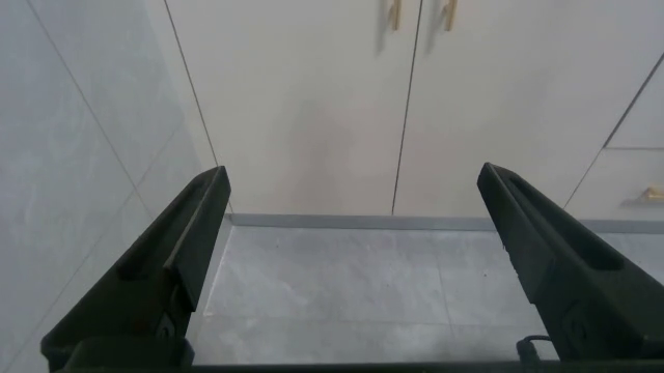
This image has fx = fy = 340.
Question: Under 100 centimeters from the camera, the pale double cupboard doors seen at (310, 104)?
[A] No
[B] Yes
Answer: [B] Yes

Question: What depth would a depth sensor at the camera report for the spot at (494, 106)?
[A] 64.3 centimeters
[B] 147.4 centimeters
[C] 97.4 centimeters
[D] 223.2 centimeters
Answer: [A] 64.3 centimeters

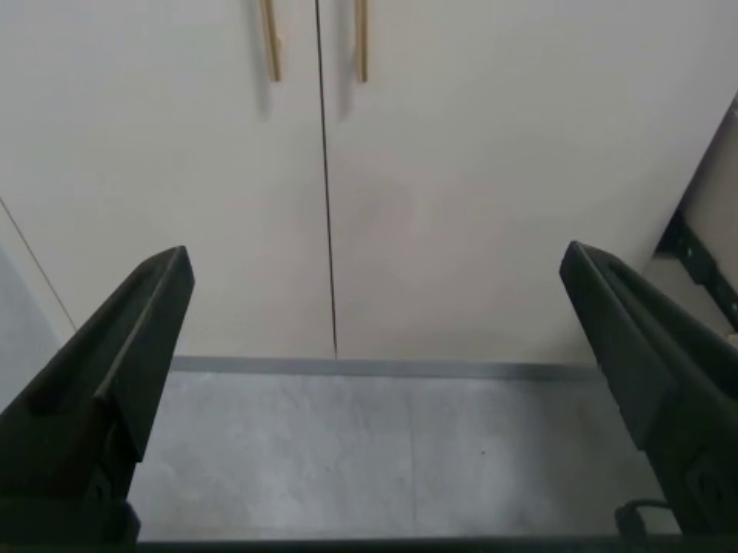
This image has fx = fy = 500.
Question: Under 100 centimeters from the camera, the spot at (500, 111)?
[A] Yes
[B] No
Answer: [A] Yes

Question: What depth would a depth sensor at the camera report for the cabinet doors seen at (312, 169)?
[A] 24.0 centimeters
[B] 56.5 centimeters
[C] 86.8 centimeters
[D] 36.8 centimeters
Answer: [B] 56.5 centimeters

